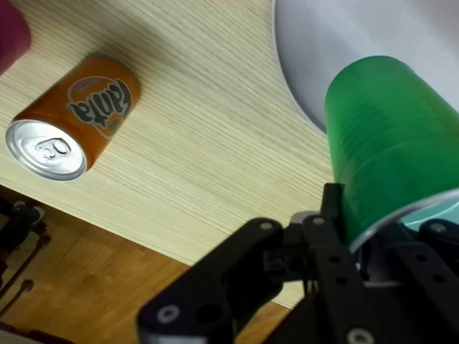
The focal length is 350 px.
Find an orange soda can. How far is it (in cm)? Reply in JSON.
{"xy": [60, 133], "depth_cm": 23.0}
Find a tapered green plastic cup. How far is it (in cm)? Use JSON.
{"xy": [421, 171], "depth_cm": 12.0}
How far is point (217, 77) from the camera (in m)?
0.308
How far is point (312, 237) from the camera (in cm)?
11.4
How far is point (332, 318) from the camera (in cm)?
7.4
